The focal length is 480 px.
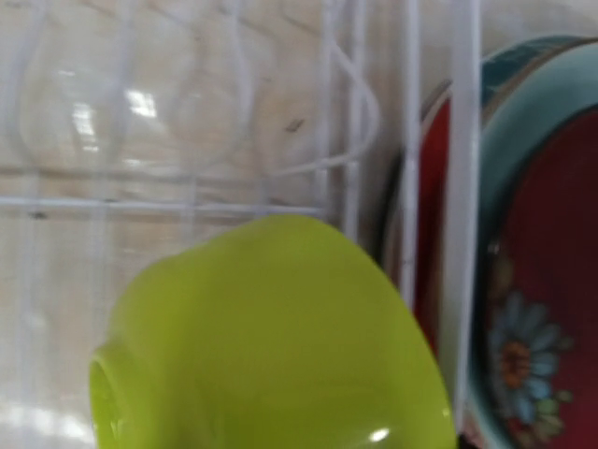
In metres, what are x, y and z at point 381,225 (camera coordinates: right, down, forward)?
(0.038, 0.000, 0.207)

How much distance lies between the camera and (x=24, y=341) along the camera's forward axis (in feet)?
0.60

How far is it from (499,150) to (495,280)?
4.6cm

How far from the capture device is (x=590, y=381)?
169 mm

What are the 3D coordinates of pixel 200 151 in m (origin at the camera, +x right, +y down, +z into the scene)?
(-0.040, -0.031, 0.200)

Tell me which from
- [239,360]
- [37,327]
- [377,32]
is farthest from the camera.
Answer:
[377,32]

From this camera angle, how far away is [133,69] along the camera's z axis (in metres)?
0.20

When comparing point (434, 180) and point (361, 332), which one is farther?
point (434, 180)

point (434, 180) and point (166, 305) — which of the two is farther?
point (434, 180)

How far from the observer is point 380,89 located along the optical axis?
0.22 metres

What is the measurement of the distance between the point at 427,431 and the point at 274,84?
0.16 m

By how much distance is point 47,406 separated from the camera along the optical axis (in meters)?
0.18

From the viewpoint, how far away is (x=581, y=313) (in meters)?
0.17

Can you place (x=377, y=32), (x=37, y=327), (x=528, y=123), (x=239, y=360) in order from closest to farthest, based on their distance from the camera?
1. (x=239, y=360)
2. (x=528, y=123)
3. (x=37, y=327)
4. (x=377, y=32)

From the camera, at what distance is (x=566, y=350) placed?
166mm

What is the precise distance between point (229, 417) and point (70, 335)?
134mm

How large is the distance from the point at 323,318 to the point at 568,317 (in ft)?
0.41

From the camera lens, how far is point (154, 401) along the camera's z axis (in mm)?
89

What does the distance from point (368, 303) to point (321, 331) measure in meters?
0.01

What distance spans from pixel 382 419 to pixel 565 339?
12.1 centimetres

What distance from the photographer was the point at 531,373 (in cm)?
16.1

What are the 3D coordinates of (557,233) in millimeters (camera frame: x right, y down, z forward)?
(96, 3, 161)

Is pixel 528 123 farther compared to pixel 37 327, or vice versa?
pixel 37 327
